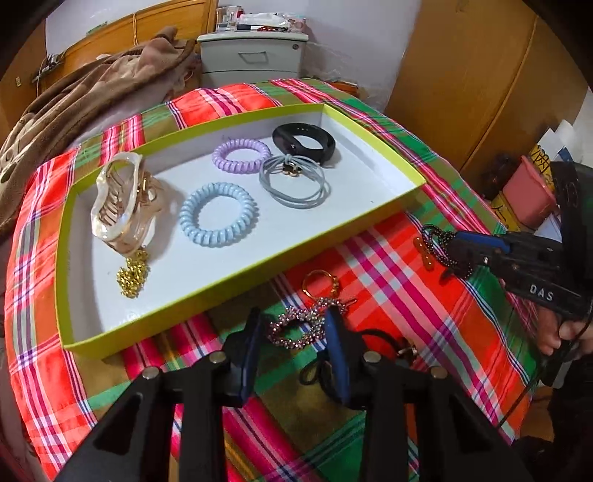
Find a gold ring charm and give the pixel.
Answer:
(321, 282)

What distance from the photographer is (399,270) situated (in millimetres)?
156

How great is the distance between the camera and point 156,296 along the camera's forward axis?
12.0 centimetres

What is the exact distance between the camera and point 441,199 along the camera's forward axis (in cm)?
21.3

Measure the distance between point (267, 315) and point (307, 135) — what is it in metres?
0.19

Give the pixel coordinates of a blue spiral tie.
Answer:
(219, 213)

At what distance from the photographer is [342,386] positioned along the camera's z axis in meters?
0.07

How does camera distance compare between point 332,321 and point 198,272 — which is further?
point 198,272

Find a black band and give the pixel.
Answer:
(304, 143)

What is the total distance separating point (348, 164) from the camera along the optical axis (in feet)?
0.68

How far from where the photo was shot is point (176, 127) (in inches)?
8.28

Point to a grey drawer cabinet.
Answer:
[252,56]

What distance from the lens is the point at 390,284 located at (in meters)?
0.15

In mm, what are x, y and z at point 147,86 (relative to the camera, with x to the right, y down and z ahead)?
(-387, -447, 385)

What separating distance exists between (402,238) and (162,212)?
0.630ft

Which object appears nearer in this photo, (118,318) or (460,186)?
(118,318)

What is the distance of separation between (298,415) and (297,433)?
0.038 ft

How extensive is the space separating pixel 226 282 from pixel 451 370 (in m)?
0.16

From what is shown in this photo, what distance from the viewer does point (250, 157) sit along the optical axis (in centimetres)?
19.6

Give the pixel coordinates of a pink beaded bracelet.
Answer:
[297, 328]

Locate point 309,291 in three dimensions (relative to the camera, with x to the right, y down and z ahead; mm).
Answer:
(10, 23, 140)

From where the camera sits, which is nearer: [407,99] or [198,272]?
[198,272]

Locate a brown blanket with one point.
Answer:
(93, 96)
